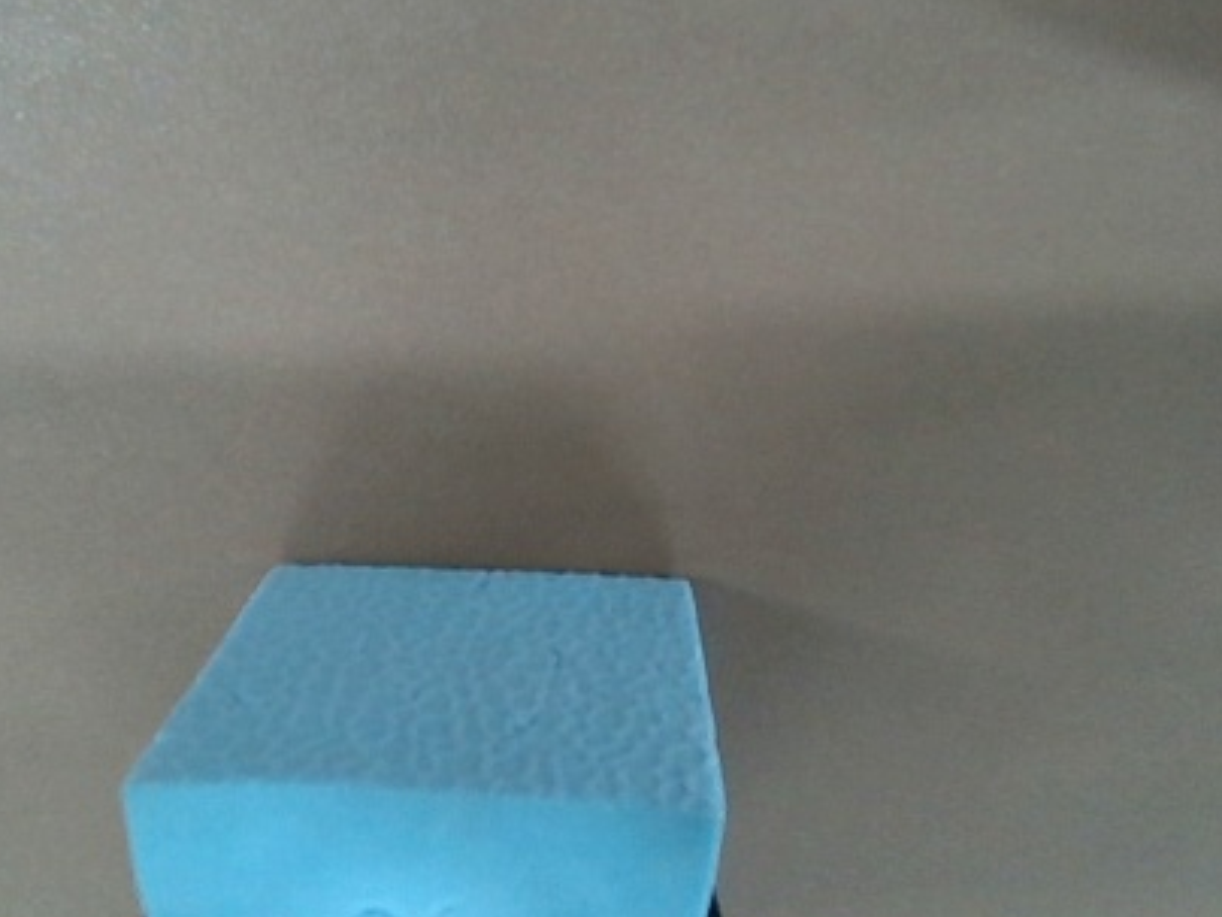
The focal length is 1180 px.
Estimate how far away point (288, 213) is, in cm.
15.7
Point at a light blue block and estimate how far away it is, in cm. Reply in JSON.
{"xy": [424, 812], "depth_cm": 11.2}
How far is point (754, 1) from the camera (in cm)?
14.8
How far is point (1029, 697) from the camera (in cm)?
17.0
